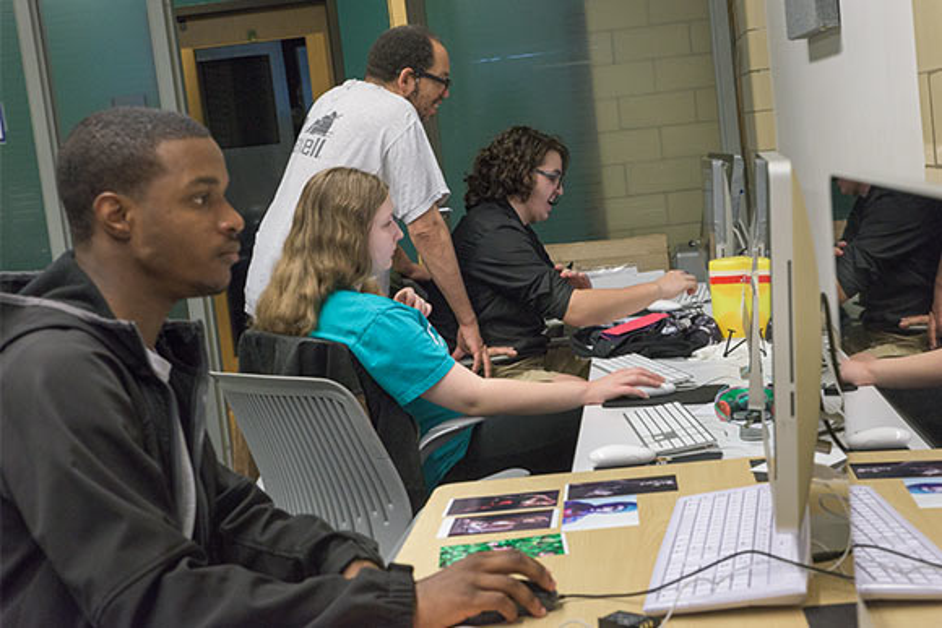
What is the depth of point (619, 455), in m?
1.705
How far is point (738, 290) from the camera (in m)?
2.520
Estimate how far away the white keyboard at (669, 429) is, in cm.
186.6
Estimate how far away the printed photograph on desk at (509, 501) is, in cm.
157.3
